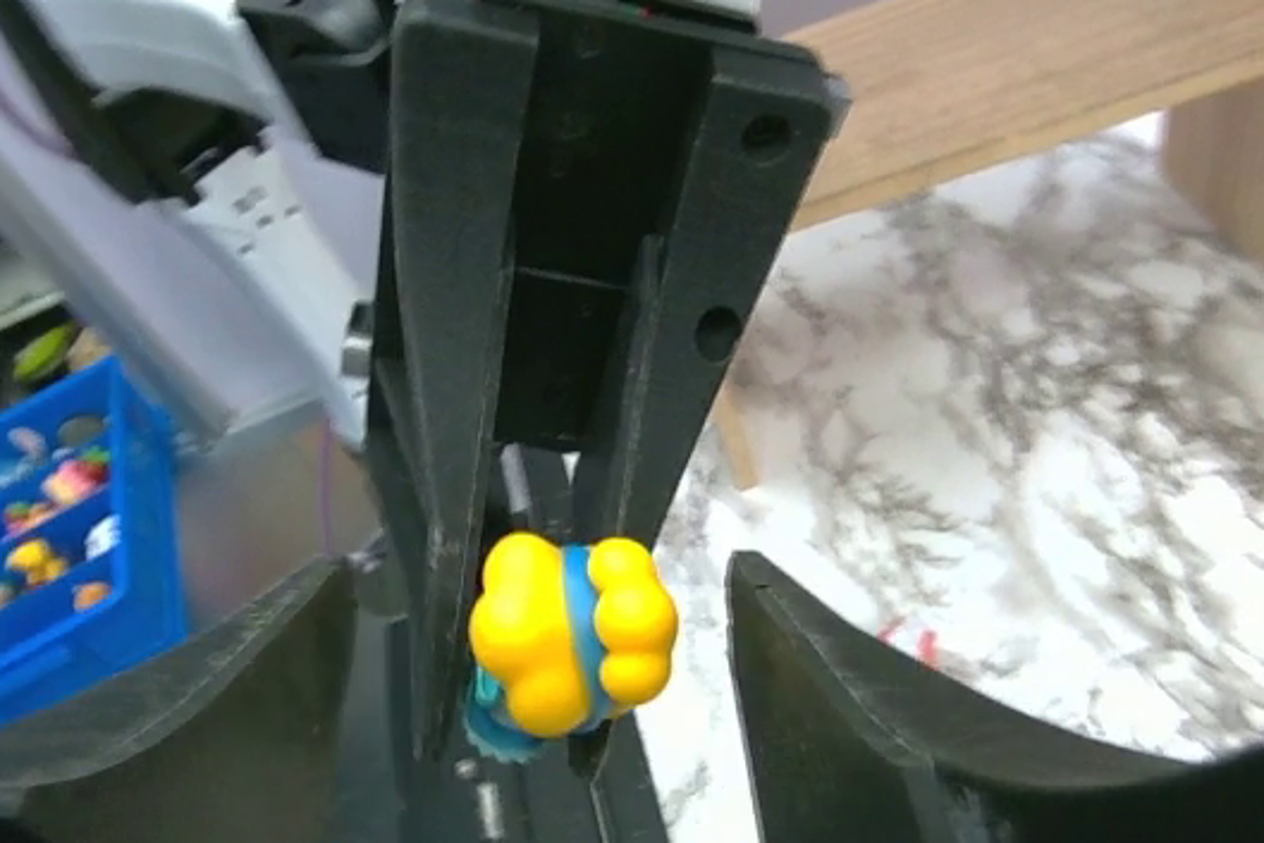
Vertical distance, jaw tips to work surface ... 0.406 m.
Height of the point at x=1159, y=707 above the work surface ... 0.000 m.
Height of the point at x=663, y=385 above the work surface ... 0.411 m.
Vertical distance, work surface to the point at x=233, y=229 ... 0.312 m.
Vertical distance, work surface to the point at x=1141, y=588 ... 0.000 m.
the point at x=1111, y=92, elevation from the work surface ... 0.214 m.
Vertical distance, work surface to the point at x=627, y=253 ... 0.417 m.
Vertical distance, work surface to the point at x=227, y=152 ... 0.343 m.
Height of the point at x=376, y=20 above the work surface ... 0.435 m.
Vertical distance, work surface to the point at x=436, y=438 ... 0.421 m.
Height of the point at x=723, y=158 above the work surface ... 0.438 m.
